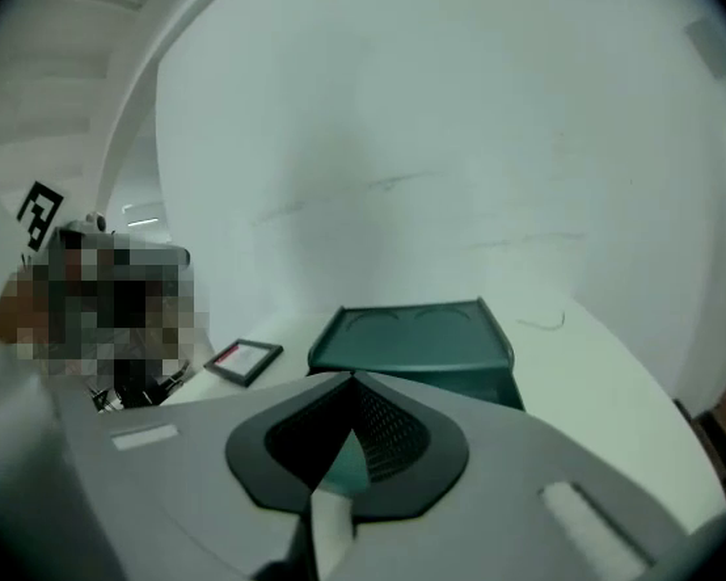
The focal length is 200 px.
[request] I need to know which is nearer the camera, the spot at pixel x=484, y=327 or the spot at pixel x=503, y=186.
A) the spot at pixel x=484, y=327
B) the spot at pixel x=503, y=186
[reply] A
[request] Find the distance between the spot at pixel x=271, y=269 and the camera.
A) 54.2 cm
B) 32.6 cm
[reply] A
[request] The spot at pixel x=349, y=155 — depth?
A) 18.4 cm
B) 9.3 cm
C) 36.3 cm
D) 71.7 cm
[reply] C
